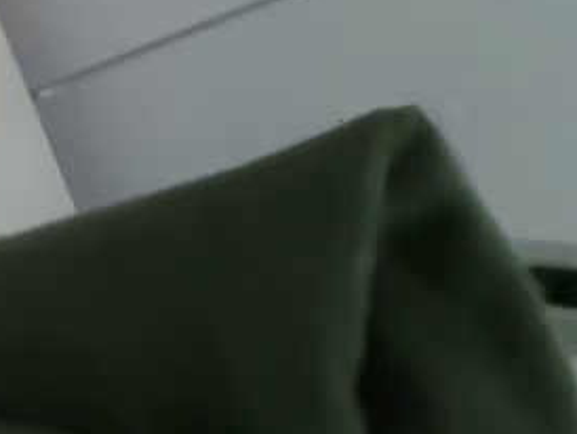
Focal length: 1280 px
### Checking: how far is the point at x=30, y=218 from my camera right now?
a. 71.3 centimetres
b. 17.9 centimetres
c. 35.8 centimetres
a

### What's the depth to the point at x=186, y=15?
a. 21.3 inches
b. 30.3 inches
b

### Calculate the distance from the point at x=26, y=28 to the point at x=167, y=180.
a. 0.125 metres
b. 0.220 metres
a

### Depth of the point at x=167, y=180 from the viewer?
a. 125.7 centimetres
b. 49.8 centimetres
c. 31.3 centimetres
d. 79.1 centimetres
d

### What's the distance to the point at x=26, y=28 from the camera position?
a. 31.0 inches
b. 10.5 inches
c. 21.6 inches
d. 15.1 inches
a

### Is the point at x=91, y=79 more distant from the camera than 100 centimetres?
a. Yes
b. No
b

